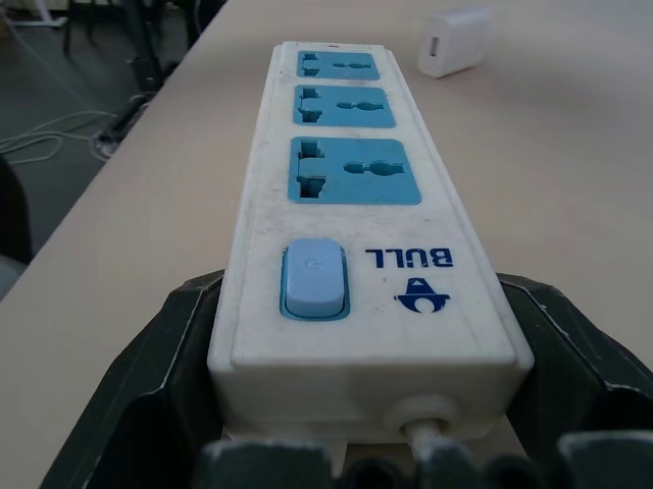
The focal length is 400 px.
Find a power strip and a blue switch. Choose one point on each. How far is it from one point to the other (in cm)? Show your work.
Power strip: at (365, 323), depth ≈ 6.6 cm
Blue switch: at (313, 280), depth ≈ 6.8 cm
Difference in the image plane ≈ 1.1 cm
Depth difference = 6.8 - 6.6 = 0.2 cm
Straight-line distance = sqrt(difference in the image plane^2 + depth difference^2) = sqrt(1.1^2 + 0.2^2) = 1.1 cm
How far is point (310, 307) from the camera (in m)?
0.07
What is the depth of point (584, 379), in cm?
5.8
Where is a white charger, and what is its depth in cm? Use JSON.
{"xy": [456, 38], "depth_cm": 24.9}
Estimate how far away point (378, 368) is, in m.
0.06
